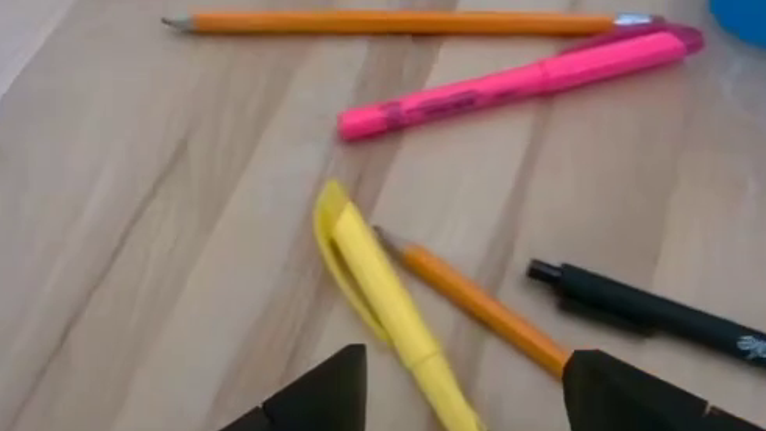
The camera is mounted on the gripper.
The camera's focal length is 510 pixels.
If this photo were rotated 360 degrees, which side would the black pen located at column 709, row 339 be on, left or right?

right

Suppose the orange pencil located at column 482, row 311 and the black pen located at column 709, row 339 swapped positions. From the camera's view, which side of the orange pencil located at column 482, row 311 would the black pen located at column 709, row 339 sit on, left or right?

left

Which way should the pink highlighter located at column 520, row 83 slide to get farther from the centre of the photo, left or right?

right

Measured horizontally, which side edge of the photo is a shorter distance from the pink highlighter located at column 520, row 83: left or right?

right

